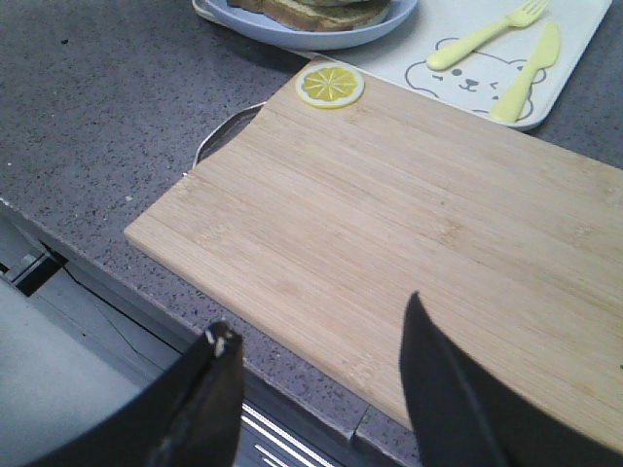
How far sideways must you move the gripper to be aligned with the wooden cutting board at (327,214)? A rough figure will do.
9 millimeters right
What's the straight-line gap from fingertip to the bread at (304,17)? A rough figure will do.
395 millimeters
Is 400 millimeters more than the distance from the fingertips to the yellow lemon?
yes
Is the wooden cutting board still farther away than 100 millimeters along the line the tool tip is pointing?
yes
